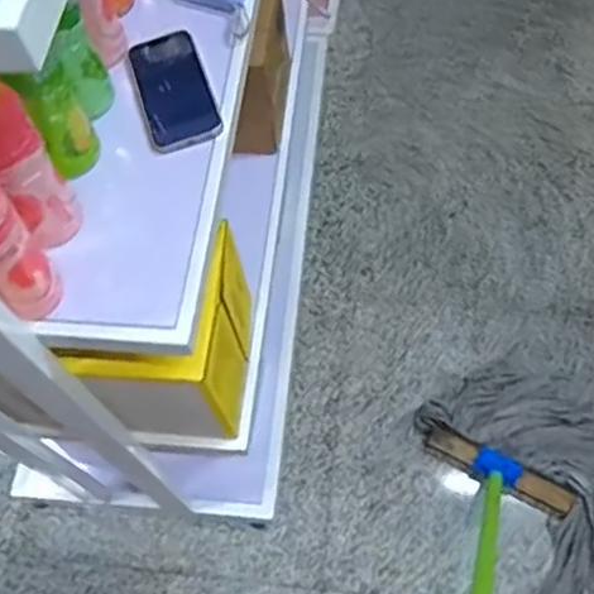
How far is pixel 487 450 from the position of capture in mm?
1382

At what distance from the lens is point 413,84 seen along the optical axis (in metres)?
1.899

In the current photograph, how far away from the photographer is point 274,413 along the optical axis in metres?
1.425

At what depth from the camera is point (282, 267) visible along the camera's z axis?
157.3cm

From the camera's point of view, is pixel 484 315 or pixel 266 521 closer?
pixel 266 521

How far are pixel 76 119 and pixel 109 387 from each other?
2.111 ft

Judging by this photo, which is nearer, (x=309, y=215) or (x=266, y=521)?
(x=266, y=521)

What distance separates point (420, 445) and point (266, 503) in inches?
12.68

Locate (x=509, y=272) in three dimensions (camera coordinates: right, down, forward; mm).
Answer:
(468, -54, 1606)

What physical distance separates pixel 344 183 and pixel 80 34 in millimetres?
1070

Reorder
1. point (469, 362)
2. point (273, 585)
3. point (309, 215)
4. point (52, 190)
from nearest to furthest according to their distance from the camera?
point (52, 190), point (273, 585), point (469, 362), point (309, 215)

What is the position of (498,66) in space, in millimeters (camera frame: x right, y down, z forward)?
(532, -608, 1916)

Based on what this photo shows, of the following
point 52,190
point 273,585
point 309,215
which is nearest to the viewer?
point 52,190

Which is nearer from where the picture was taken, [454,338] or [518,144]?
[454,338]

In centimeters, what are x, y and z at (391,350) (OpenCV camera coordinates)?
(20.0, 11.4, 155.3)

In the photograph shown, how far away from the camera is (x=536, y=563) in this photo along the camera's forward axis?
1.335m

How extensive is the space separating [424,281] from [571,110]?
627 mm

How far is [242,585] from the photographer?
53.59 inches

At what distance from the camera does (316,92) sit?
1790 mm

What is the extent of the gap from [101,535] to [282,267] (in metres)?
0.644

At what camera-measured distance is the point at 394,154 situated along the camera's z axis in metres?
1.784

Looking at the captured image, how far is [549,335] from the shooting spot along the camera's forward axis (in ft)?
5.028

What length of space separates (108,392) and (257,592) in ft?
1.515
